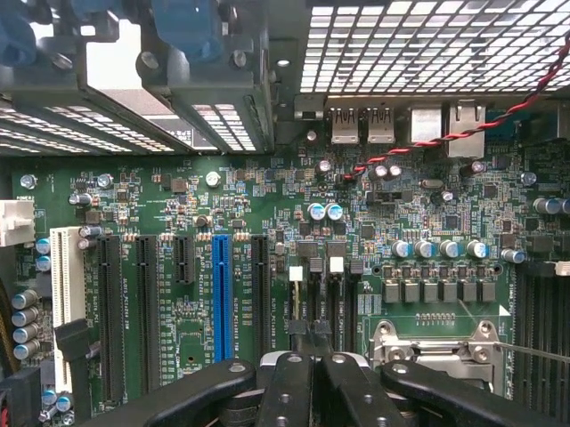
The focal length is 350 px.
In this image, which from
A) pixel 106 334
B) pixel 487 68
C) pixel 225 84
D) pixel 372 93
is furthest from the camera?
pixel 106 334

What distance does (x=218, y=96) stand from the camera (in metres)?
0.088

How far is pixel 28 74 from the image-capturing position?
8.0 centimetres

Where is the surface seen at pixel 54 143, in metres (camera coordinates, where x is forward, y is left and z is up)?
(0.152, 0.100, 0.033)

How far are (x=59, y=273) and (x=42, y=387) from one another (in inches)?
2.73

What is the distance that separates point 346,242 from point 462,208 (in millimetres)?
67

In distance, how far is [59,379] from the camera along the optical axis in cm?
17.9

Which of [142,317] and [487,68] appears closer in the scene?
[487,68]

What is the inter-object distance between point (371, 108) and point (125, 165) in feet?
0.434

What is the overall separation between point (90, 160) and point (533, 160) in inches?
9.51

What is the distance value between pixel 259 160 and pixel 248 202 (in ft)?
0.077

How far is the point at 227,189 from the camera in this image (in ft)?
0.623

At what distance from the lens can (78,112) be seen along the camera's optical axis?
0.101 m

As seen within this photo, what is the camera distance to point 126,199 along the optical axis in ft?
0.624

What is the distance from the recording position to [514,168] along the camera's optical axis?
190 millimetres

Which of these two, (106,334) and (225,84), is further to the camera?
(106,334)

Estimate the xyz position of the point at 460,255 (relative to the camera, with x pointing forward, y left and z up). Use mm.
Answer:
(191, -97, -21)

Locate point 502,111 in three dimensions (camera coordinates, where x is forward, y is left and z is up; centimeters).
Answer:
(17.4, -11.0, 5.3)

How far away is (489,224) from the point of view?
0.190 metres

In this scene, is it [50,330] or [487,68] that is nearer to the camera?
[487,68]

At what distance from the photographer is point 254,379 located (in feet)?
0.316

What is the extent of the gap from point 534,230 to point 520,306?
4.2cm

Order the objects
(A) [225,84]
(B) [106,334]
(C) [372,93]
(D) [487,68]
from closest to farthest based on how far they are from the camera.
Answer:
1. (A) [225,84]
2. (D) [487,68]
3. (C) [372,93]
4. (B) [106,334]
